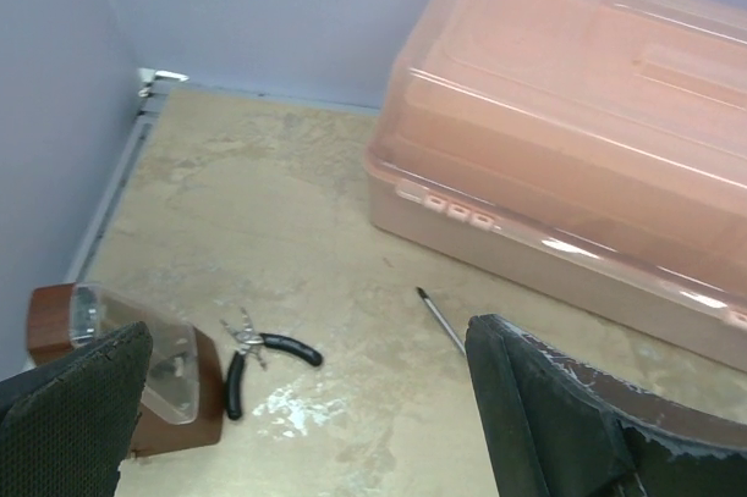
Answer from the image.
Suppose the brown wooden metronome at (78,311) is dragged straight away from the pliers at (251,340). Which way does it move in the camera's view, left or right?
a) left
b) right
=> a
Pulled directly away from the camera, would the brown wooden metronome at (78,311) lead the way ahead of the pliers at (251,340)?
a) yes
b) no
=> b
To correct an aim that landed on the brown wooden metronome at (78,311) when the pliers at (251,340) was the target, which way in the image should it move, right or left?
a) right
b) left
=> a
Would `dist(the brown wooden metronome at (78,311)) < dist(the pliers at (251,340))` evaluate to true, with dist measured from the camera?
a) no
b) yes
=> b
